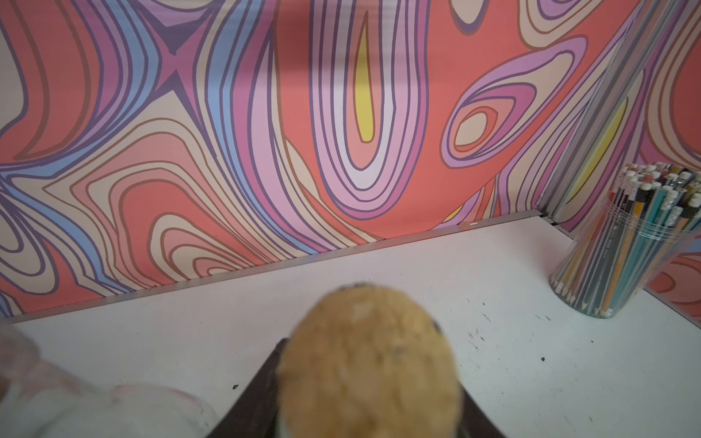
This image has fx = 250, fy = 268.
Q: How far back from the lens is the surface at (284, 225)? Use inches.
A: Approximately 16.4 inches
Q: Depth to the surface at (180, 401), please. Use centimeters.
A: Approximately 26.2 centimeters
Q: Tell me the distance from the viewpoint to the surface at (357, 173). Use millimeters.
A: Approximately 409 millimeters
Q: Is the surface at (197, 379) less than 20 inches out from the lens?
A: Yes
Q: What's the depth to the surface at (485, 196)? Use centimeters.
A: Approximately 52.0 centimeters
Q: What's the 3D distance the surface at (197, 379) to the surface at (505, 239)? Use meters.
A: Approximately 0.527 meters
